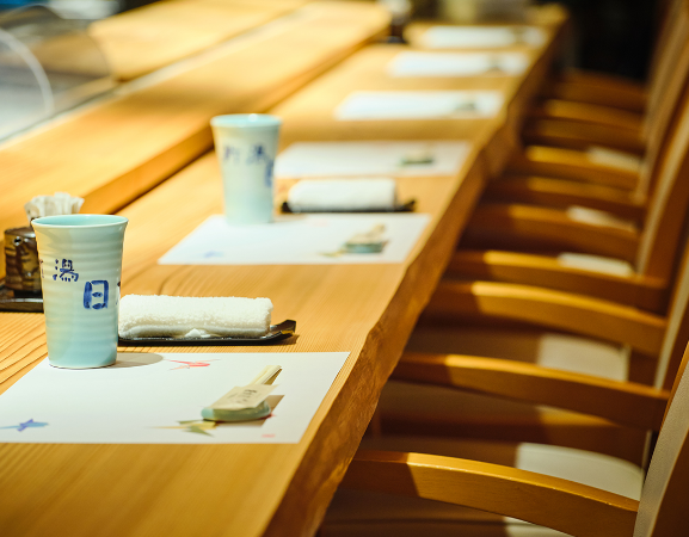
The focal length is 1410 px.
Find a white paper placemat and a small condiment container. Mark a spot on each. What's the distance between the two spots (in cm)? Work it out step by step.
White paper placemat: at (296, 241), depth ≈ 164.5 cm
Small condiment container: at (22, 260), depth ≈ 139.2 cm
Difference across the image ≈ 26.4 cm
Depth difference = 164.5 - 139.2 = 25.3 cm
Total distance = √(difference across the image² + depth difference²) = √(26.4² + 25.3²) = 36.6 cm
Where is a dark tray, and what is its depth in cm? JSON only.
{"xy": [196, 341], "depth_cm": 128.2}
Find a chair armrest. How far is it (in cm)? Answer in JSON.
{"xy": [540, 386], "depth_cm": 157.5}
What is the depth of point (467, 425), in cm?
171.6
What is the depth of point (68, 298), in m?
1.196
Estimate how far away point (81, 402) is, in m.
1.157
